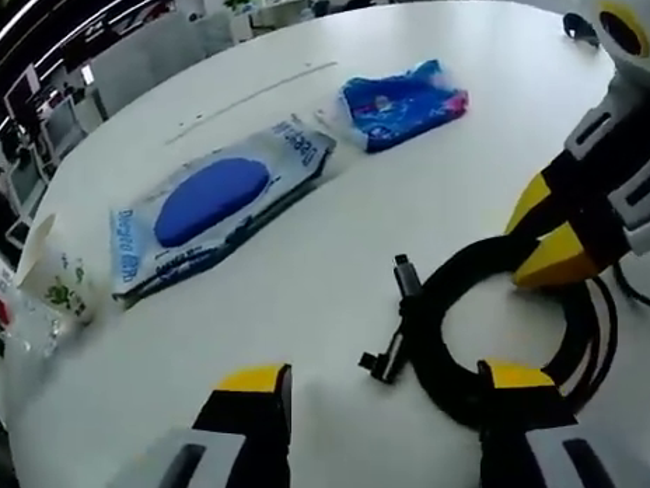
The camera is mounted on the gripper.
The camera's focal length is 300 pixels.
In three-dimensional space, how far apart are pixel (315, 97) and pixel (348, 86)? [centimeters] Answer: 11.3
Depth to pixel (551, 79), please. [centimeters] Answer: 29.1
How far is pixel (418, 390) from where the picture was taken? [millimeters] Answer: 123
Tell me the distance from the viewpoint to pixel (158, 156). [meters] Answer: 0.349
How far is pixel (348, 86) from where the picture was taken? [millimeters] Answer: 237
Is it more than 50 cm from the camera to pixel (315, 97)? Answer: no
